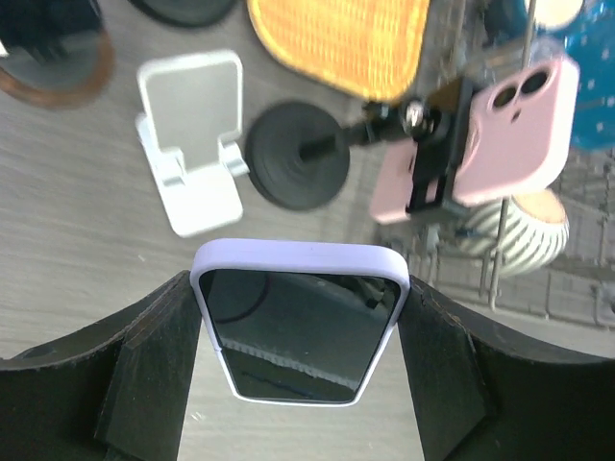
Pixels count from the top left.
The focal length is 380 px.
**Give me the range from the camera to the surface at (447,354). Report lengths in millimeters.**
94 millimeters

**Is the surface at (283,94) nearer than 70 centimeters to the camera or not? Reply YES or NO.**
YES

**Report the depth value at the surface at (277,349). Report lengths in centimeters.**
16 centimeters

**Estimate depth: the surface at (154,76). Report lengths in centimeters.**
22 centimeters

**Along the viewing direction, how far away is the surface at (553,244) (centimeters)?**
34 centimeters

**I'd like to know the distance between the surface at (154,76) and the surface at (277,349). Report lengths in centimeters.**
17 centimeters

